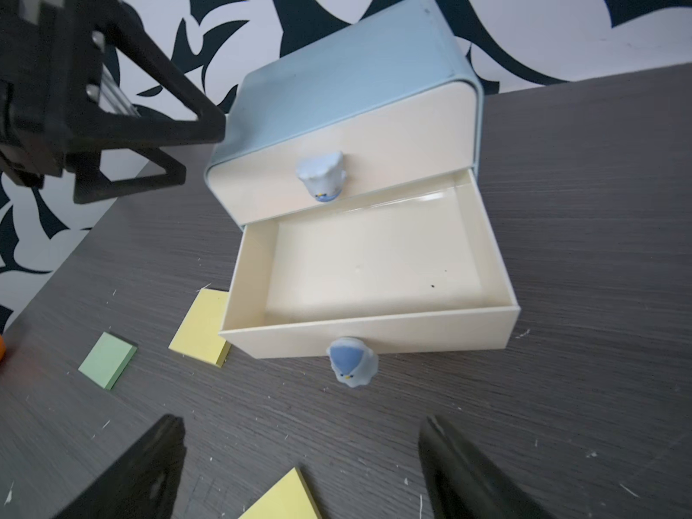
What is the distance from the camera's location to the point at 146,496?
0.068m

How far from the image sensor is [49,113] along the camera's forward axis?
9.6cm

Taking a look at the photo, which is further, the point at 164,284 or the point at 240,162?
the point at 164,284

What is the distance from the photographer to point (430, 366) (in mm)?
241

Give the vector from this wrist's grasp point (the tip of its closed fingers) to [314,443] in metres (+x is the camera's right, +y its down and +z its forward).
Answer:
(-0.014, 0.086, 0.136)

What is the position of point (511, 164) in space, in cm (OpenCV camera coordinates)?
(17.3, -9.4, 33.6)

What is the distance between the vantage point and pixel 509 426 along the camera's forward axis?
8.14 inches

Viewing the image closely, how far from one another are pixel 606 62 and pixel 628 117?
4.18 inches

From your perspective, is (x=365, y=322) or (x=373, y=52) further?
(x=373, y=52)

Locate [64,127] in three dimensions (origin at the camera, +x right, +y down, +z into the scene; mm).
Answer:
(-107, -47, 97)

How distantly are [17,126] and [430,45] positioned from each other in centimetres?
20.2

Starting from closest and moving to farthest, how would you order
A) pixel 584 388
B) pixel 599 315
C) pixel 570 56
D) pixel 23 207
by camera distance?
1. pixel 584 388
2. pixel 599 315
3. pixel 570 56
4. pixel 23 207

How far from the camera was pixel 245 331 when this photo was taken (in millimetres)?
181

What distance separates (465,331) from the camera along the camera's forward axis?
0.165 meters

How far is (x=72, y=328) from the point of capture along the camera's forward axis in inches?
16.16

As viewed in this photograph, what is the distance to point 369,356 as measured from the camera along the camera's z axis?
172 mm

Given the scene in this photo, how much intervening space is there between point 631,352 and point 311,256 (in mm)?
226

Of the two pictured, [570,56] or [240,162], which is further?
[570,56]

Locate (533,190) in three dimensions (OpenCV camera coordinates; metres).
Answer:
(0.178, -0.063, 0.310)

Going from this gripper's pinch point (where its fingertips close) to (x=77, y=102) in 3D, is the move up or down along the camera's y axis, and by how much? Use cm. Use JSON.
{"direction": "up", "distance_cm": 10.9}

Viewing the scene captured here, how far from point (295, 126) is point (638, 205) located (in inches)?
11.20

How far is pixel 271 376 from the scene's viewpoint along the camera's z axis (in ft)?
0.894

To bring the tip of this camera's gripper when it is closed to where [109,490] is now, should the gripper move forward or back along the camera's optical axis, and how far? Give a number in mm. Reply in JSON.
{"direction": "back", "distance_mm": 37}

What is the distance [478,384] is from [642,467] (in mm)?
82

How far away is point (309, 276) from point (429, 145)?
130 millimetres

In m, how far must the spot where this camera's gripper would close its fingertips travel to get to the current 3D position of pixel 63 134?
0.135

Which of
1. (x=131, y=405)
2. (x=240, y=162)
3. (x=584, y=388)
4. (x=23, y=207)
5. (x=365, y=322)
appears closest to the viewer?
(x=365, y=322)
